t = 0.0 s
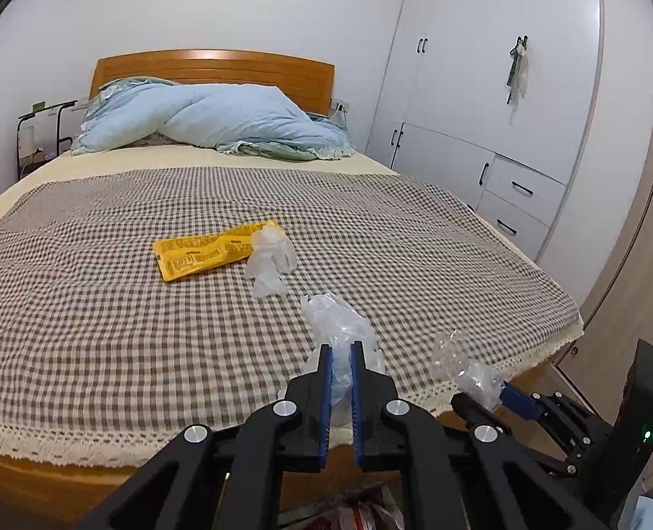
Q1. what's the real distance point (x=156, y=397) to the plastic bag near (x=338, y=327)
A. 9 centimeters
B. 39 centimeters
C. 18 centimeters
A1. C.

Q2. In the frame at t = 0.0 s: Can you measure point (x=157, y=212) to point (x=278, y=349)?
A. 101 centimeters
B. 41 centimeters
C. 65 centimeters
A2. B.

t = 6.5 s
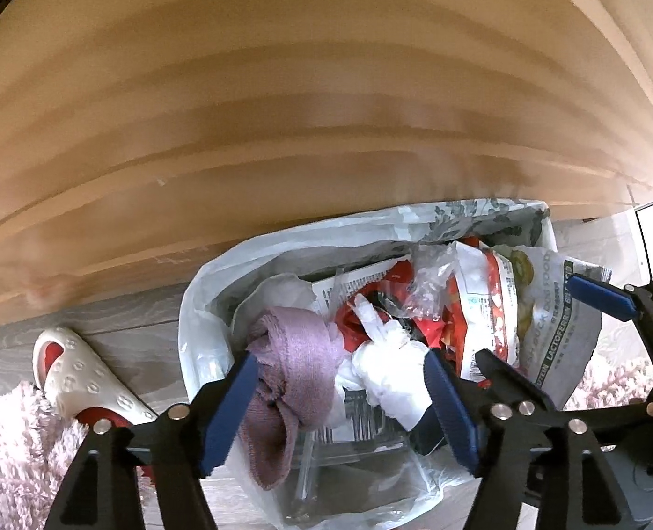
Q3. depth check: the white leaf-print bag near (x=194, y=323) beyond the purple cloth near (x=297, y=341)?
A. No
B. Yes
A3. A.

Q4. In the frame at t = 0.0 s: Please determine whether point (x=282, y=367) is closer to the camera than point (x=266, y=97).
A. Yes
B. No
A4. A.

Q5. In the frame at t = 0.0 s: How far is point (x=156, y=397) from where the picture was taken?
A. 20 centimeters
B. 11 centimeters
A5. A.

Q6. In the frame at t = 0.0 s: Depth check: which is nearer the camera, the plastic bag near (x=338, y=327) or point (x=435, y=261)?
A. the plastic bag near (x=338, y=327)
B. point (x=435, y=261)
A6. A.

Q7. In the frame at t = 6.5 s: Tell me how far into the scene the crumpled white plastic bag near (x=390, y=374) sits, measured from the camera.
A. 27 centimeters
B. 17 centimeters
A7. B.

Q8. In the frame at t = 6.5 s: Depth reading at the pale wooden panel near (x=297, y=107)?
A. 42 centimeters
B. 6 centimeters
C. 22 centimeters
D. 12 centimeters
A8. B.

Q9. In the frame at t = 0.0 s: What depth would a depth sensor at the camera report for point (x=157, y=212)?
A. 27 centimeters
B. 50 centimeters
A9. B.

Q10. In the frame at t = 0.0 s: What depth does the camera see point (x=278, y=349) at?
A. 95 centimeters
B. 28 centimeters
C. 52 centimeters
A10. B.

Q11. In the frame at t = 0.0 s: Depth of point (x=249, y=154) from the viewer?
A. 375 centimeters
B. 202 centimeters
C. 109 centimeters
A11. C.

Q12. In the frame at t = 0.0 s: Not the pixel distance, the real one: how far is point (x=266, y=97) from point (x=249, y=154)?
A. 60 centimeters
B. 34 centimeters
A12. B.

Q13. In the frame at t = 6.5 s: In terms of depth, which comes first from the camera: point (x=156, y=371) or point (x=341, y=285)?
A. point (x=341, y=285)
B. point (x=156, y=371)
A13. A.

